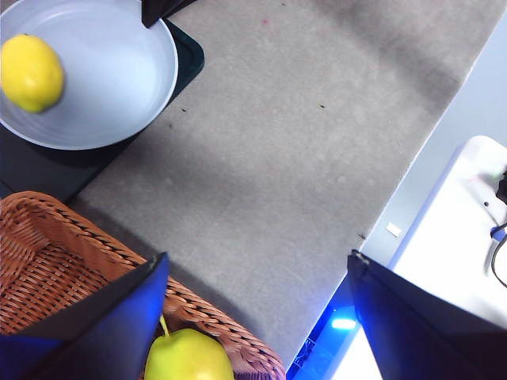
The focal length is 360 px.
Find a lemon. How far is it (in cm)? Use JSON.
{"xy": [32, 72], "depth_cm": 35.1}
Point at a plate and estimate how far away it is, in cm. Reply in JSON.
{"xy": [119, 70], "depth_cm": 42.0}
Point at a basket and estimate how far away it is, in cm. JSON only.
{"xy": [55, 260], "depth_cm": 35.8}
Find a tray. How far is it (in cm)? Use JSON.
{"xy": [32, 170], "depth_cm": 37.8}
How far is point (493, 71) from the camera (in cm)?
48.5
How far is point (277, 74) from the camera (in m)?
0.448
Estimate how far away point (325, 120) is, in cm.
43.8
